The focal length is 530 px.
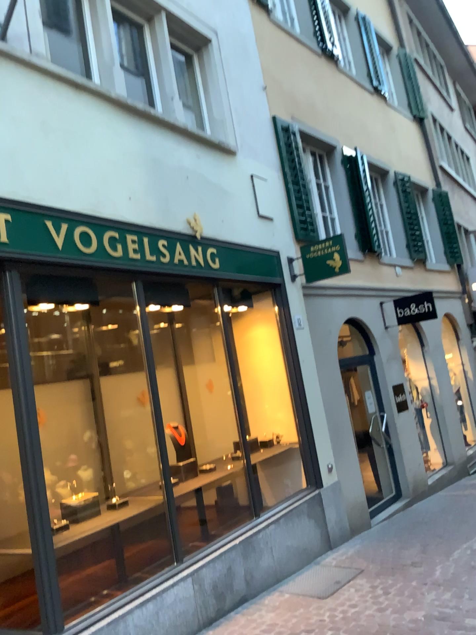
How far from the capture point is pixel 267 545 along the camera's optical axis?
190 inches

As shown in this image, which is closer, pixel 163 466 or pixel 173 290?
pixel 163 466

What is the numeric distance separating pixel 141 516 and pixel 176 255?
215 cm

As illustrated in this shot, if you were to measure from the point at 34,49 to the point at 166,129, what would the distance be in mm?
1360

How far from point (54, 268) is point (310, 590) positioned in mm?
3329

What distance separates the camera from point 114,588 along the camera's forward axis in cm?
392

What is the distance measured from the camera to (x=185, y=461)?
15.7 feet

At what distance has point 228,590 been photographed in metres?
4.28

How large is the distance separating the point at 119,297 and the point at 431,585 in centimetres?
334

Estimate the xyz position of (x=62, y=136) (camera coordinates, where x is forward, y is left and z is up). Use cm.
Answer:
(386, 127, 127)

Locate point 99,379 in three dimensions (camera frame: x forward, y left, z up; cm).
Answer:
(457, 119, -59)

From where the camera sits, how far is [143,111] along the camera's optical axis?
15.4 feet

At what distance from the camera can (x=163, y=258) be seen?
453cm

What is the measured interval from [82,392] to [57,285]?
3.82ft

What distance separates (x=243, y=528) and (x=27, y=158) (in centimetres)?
343

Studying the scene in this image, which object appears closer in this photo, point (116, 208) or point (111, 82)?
point (116, 208)

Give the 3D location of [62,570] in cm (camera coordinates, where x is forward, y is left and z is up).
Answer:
(381, 125, -186)

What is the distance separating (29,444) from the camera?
125 inches

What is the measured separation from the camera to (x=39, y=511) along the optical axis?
10.3 feet

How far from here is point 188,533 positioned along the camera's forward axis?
4.47 m
